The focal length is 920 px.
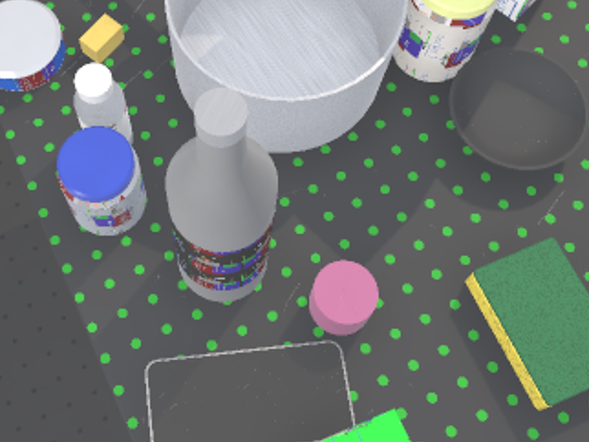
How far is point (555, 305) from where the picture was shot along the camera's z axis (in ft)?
2.537

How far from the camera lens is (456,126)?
0.815m

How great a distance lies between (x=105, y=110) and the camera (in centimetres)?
73.1

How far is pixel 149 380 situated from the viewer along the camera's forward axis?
75.4 cm

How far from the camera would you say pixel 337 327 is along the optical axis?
0.761 m

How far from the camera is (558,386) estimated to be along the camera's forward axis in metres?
0.754

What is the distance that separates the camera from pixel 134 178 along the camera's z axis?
72.9cm
